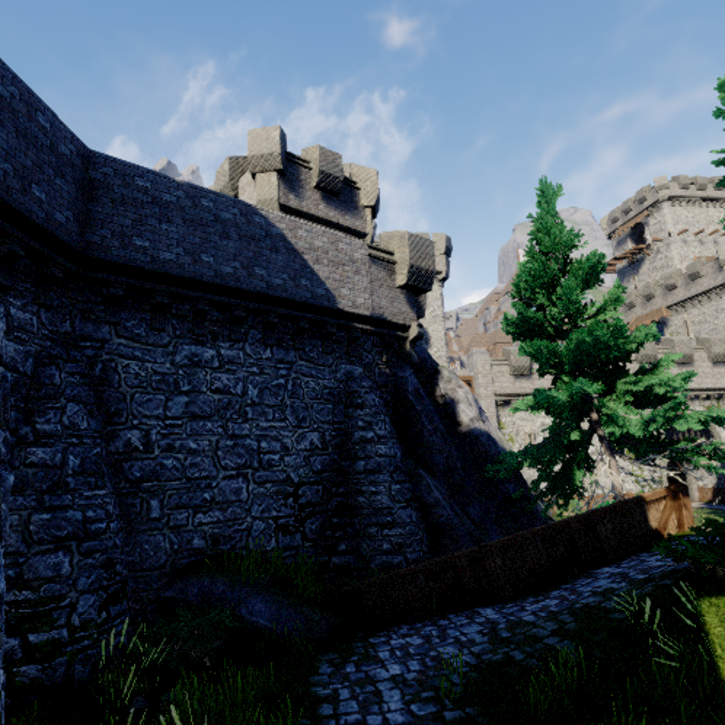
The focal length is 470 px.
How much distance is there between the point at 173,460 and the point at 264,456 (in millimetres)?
2382

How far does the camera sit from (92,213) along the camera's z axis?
9.84 meters

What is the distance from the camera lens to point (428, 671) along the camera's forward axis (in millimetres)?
7204

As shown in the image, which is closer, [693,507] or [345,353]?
[345,353]

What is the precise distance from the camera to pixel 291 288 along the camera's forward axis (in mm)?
13045

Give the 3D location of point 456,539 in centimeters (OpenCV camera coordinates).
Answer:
(258, 497, 1306)

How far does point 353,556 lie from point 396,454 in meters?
3.11

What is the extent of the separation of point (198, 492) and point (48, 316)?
195 inches

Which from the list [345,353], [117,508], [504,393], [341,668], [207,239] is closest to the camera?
[341,668]

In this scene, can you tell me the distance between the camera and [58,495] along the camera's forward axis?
25.1 ft

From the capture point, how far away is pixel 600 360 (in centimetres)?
1303

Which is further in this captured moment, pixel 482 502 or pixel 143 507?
pixel 482 502

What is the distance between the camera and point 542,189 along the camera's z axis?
48.9 ft

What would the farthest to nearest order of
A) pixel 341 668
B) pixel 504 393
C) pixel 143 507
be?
1. pixel 504 393
2. pixel 143 507
3. pixel 341 668

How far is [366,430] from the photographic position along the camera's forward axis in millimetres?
13704

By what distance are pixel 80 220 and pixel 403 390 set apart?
10154 millimetres

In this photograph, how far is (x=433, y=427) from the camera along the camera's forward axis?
15.1 metres

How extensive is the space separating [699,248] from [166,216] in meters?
72.2

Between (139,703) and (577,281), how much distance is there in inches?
524

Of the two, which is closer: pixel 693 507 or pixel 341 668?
pixel 341 668

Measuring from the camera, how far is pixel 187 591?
9.45 metres

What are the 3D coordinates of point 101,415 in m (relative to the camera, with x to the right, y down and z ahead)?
(-5.54, 1.12, 9.38)

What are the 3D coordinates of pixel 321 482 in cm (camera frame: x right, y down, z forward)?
(-121, 340, 1293)
